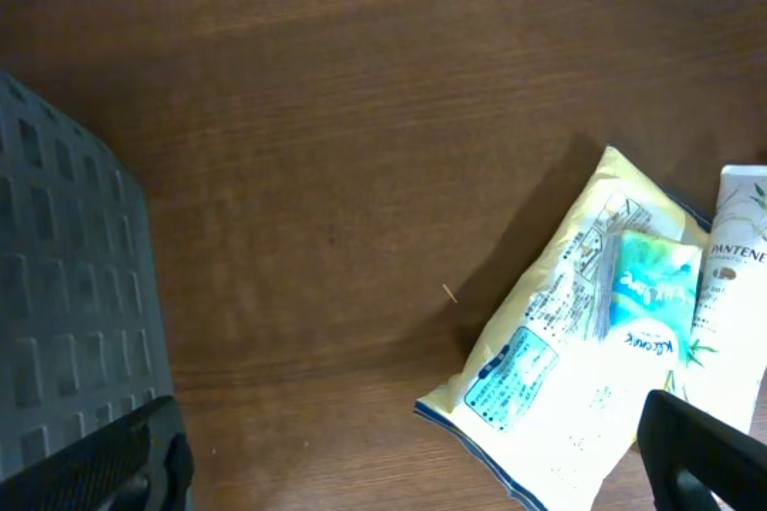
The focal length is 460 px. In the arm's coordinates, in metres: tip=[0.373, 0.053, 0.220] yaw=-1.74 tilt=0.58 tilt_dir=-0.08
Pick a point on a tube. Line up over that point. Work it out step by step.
Tube: pixel (754, 286)
Spot straight below the gripper: (433, 345)
Gap right in the picture ≈ 0.196 m
Gap up in the picture ≈ 0.040 m
Picture right, in the arm's axes = (cos(yaw), sin(yaw)) = (cos(-1.74), sin(-1.74)) = (-0.168, -0.986)
Picture up, in the arm's axes = (-sin(yaw), cos(yaw)) = (0.986, -0.168)
Move = gap right × picture right + gap up × picture up = 0.196 × (-0.168, -0.986) + 0.040 × (0.986, -0.168) = (0.007, -0.200) m
New position = tip + move = (0.373, 0.053) + (0.007, -0.200) = (0.380, -0.147) m
Distance to move = √(0.007² + (-0.200)²) = 0.200 m
Lined up before moving (within 0.02 m)? 0.200 ≥ 0.02, so no
